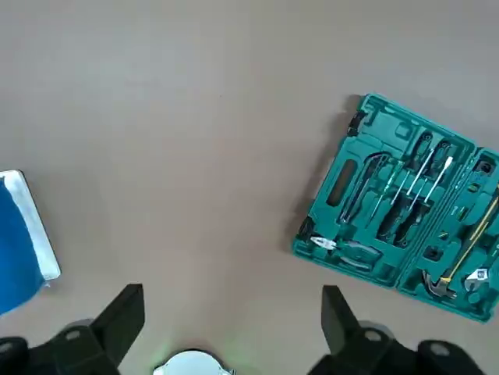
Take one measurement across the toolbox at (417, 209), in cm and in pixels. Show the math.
Actual size: about 35.6 cm
Endpoints: (389, 286), (447, 129)
Size in the image = sqrt((447 - 389)^2 + (286 - 129)^2) = 167 px
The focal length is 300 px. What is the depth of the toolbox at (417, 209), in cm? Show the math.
Distance = focal length * actual size / size in the image = 300 * 35.6 / 167 = 64.0 cm
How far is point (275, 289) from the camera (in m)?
0.696
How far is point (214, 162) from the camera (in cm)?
61.0
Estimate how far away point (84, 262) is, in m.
0.654
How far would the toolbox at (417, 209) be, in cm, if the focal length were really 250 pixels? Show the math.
Distance = focal length * actual size / size in the image = 250 * 35.6 / 167 = 53.3 cm
